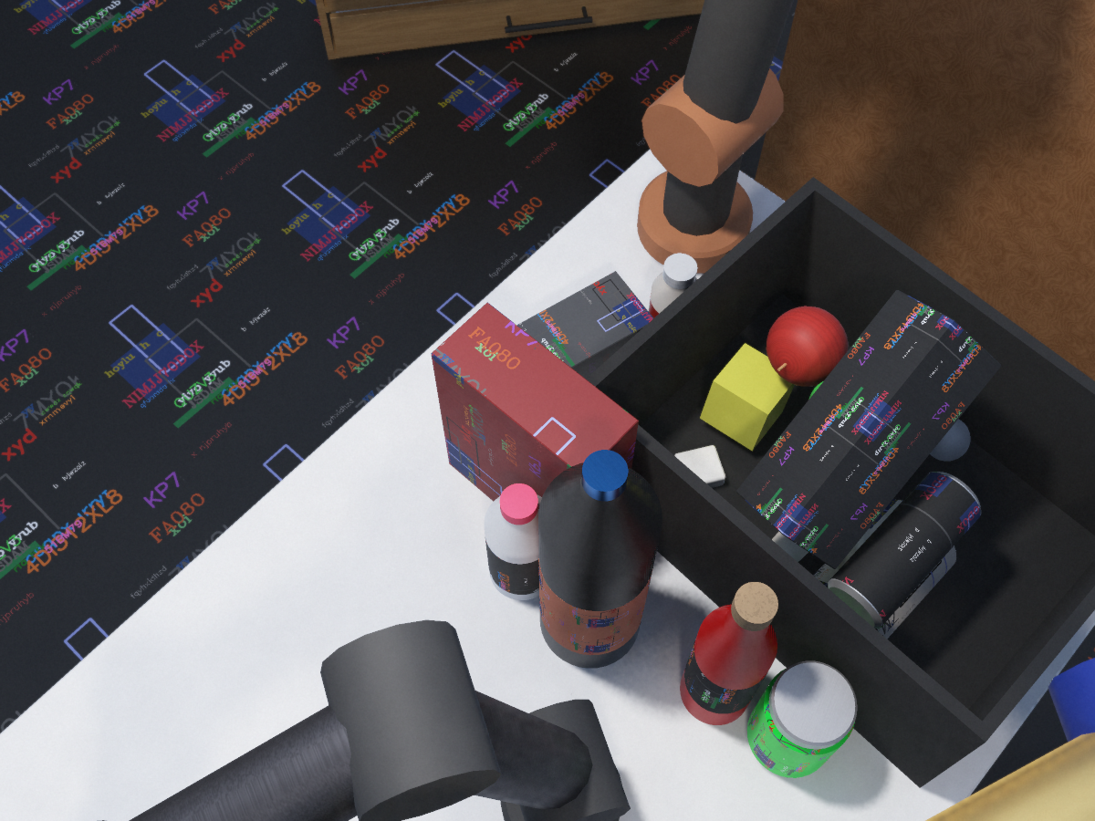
The photo places the bottle near (596,558) at a depth of 83.8 centimeters.
In the real scene, the bottle near (596,558) and the point at (762,418) are separated by 31.0 centimeters, point to point.
The camera is separated from the point at (440,814) by 99.7 centimeters.
Of the point at (843,42) and the box near (868,428), the one with the larger depth is the point at (843,42).
Going straight from the point at (526,574) to the box near (868,428) covers 30.7 centimeters.
The scene depth at the point at (617,748) is 102.2 centimeters.
Given the jar near (802,719) and the point at (762,418), the farther one from the lens is the point at (762,418).
The Euclidean distance from the jar near (802,719) to the point at (835,799) measures 12.9 centimeters.
